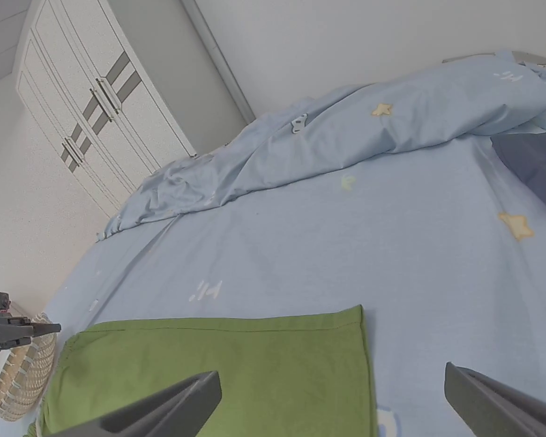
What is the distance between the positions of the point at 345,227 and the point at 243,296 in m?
0.130

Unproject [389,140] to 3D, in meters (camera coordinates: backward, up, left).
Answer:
(-0.326, 0.120, -0.166)

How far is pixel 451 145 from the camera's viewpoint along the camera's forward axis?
10.72 inches

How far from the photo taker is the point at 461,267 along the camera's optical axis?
0.141 metres

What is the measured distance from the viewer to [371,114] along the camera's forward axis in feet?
1.163

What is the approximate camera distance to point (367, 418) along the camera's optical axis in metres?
0.101

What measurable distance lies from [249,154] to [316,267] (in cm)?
35.1

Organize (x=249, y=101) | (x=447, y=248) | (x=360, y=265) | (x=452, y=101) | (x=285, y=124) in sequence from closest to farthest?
(x=447, y=248), (x=360, y=265), (x=452, y=101), (x=285, y=124), (x=249, y=101)

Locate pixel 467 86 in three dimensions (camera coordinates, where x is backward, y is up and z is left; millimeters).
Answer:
(-276, 216, -280)

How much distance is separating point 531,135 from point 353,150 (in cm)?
24.5

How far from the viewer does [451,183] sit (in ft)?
0.705

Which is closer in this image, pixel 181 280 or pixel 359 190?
pixel 359 190

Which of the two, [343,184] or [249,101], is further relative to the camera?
[249,101]

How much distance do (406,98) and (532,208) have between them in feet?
0.865

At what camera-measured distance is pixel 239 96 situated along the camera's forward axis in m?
1.504

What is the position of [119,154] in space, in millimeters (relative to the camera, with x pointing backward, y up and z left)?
(-1501, 433, 1006)

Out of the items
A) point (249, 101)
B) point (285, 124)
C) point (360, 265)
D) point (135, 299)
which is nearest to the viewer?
point (360, 265)

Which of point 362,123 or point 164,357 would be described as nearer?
point 164,357

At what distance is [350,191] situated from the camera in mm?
305

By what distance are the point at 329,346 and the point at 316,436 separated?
0.061m

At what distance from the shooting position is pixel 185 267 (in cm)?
36.8

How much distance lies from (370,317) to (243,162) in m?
0.420

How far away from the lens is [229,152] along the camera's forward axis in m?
0.608
